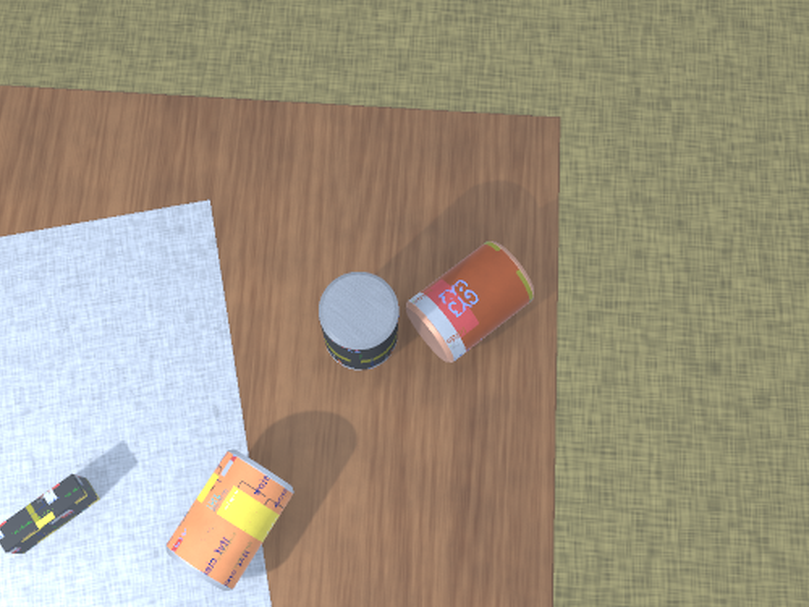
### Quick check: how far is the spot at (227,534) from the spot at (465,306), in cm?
roughly 30.3 cm

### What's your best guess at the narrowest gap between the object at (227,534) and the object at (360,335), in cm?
roughly 12.7 cm

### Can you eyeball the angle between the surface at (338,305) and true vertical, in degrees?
roughly 90°

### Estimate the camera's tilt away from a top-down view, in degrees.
roughly 14°

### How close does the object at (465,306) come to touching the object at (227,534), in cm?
roughly 19.1 cm

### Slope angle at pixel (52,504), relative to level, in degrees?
roughly 1°

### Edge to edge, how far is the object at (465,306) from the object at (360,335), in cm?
roughly 1.1 cm

